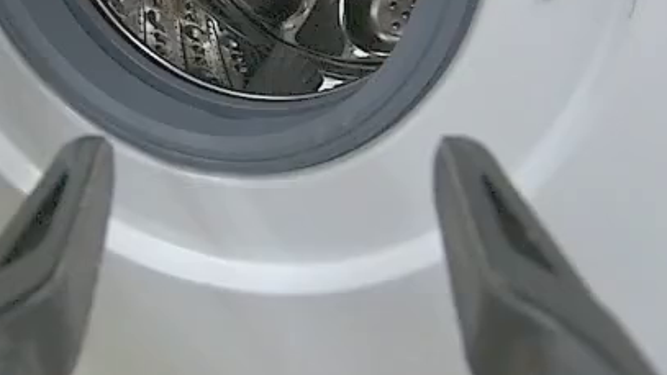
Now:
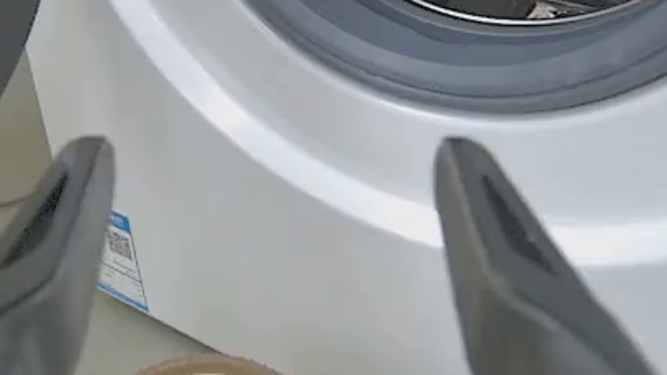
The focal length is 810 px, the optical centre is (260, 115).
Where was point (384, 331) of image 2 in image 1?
[205, 373]
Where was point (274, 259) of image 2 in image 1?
[105, 322]
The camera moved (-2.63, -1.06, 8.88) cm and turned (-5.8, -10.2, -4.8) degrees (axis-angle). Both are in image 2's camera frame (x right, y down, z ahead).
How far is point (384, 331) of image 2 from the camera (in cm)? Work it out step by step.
Match in image 1: (205, 373)
Lens distortion: small
With the camera's turn undone = (205, 373) rotated by (5.8, 10.2, 4.8) degrees = (332, 286)
Shift in x = 332 − 384 = -52 px
Pixels from centre = 332 − 260 = 72 px
Depth = (focal length × move right − pixels from centre × move ahead) ÷ shift = (810 × (-2.63) − 72 × 8.88) ÷ (-52) = (-2130.3 − 639.36) ÷ (-52) = -2769.66 ÷ (-52) = 53.3 cm
